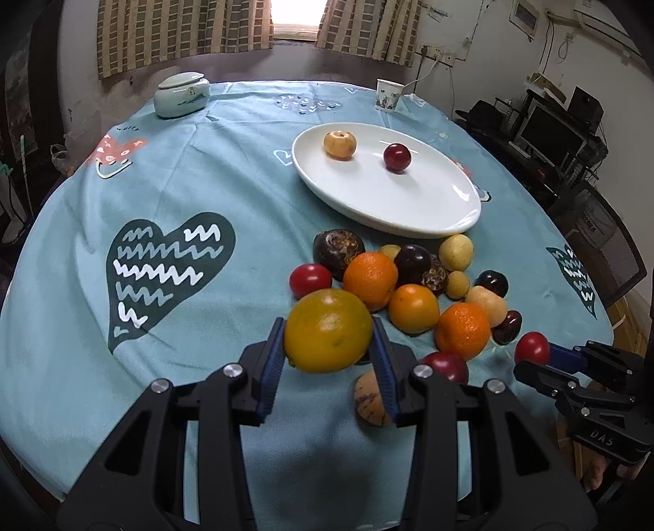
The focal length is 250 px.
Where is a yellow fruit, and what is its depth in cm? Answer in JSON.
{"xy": [328, 332], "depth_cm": 9.7}
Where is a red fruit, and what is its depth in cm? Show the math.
Pixel: (307, 279)
Edges: (290, 285), (329, 271)
Size in pixels = √((329 - 290)² + (285 - 271)²) = 41 px
True size ≈ 3.1 cm
Distance = focal length · true size / size in pixels = 250 · 3.1 / 41 = 18.9 cm
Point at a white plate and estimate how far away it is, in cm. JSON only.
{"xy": [430, 199], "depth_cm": 30.8}
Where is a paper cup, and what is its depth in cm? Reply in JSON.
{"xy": [389, 91], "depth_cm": 51.4}
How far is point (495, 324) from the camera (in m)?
0.17
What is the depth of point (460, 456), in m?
0.12
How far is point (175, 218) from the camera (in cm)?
22.9
